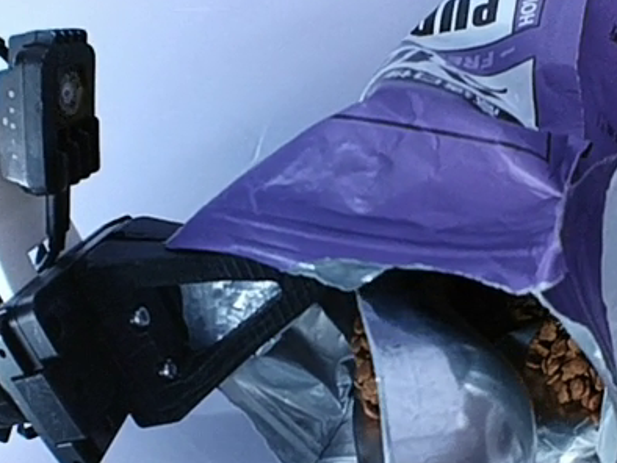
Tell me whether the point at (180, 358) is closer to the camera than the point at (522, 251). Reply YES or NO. NO
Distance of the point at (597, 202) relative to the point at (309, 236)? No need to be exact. 7 centimetres
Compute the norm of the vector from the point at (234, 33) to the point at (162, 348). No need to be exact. 43 centimetres
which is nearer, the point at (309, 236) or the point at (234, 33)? the point at (309, 236)
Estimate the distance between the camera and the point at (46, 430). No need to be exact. 15 centimetres
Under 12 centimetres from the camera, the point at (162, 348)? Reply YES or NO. NO
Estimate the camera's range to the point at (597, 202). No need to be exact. 10 centimetres
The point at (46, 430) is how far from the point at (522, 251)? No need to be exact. 15 centimetres
